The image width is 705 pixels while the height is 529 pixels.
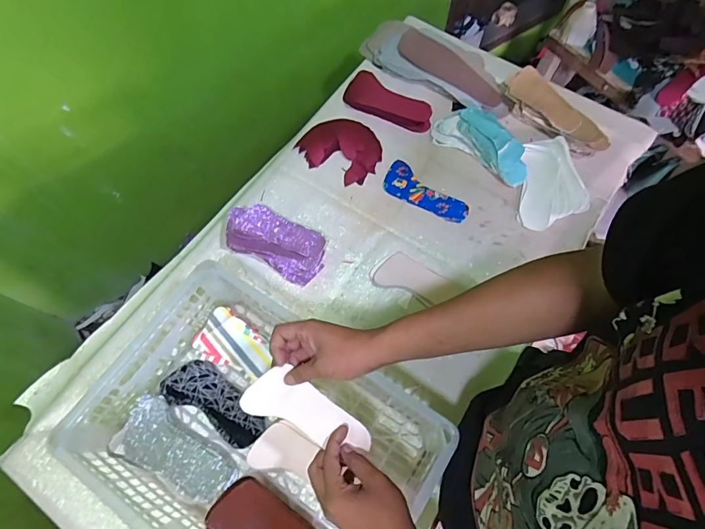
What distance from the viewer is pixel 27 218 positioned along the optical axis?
40.89 inches

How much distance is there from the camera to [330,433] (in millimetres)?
530

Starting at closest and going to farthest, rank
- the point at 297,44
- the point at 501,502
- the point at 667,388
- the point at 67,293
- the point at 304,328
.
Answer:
the point at 667,388 → the point at 501,502 → the point at 304,328 → the point at 297,44 → the point at 67,293

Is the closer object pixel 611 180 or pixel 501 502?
pixel 501 502

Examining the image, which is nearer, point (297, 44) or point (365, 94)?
point (365, 94)

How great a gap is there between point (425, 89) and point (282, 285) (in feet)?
1.716

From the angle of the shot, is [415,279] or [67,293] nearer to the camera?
[415,279]

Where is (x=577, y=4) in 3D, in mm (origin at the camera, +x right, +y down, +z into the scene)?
(557, -643, 1049)

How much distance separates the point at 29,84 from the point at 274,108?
21.96 inches

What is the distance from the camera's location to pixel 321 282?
2.540ft

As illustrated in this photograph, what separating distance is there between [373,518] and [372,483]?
0.116ft

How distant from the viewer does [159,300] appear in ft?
2.495

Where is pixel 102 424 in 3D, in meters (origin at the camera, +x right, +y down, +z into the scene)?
(-0.368, 0.236, 0.626)

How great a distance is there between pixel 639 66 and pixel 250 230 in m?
1.032

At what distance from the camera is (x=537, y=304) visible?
0.447 metres

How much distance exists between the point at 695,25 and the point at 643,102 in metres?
0.211

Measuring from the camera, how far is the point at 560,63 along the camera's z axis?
1.179 meters

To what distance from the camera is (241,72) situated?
109.8 cm

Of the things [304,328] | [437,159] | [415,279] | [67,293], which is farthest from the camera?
[67,293]

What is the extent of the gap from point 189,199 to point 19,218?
436 mm

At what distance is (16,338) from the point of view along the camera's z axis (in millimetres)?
1111

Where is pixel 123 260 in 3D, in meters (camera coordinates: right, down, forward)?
(-0.739, -0.014, 1.373)

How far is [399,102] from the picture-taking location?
34.30 inches
